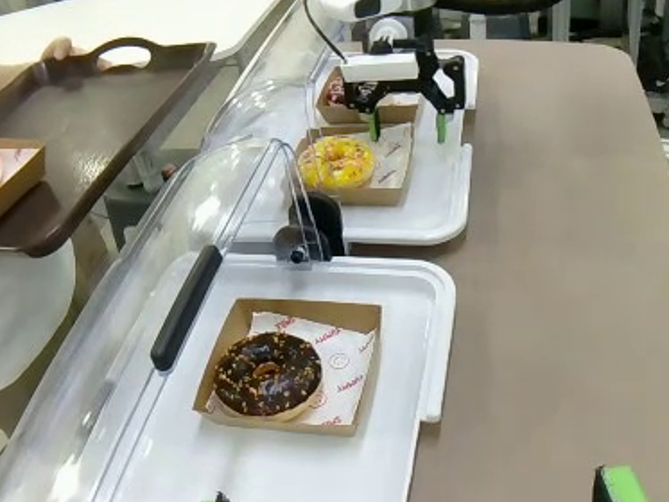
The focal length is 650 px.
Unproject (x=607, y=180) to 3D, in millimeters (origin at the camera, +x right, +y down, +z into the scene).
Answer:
(326, -90, 732)

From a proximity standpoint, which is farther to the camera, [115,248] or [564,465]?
[115,248]

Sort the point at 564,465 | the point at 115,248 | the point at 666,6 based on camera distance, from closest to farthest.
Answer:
the point at 564,465
the point at 115,248
the point at 666,6

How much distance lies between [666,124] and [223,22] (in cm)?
186.3

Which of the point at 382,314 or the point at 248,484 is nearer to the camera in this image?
the point at 248,484

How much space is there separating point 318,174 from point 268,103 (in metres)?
0.161

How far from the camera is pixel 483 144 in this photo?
81.4cm

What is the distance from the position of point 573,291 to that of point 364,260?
0.208 m

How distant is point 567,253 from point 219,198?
1.189 ft

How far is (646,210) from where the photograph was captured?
0.685 metres

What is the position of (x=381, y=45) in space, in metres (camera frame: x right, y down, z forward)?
(0.045, -0.205, 0.624)

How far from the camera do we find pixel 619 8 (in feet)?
8.773

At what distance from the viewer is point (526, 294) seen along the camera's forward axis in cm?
61.0

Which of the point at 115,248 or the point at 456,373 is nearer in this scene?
the point at 456,373

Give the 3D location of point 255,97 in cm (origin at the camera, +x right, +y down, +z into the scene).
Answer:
(-7.8, -15.1, 62.4)

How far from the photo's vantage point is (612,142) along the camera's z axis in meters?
0.789

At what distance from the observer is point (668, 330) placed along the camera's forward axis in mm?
554

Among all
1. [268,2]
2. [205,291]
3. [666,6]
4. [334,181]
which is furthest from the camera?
[666,6]

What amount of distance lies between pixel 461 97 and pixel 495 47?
0.377 metres

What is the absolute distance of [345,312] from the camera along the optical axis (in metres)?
0.590

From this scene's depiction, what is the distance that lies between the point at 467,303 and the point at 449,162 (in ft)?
0.738

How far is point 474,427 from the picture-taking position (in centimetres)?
50.9

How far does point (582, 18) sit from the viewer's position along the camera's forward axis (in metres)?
2.814
